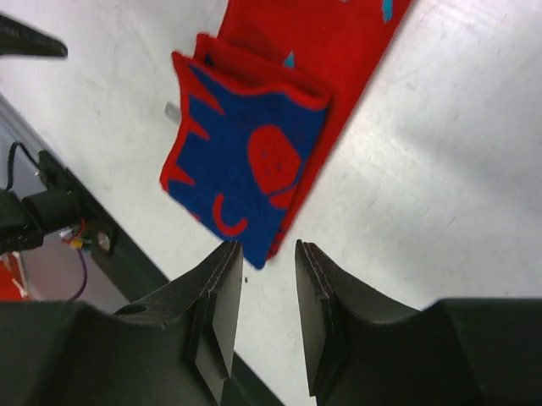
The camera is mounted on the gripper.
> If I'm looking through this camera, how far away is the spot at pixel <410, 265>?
9.6 inches
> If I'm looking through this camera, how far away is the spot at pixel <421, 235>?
9.2 inches
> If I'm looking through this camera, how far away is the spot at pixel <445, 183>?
8.4 inches
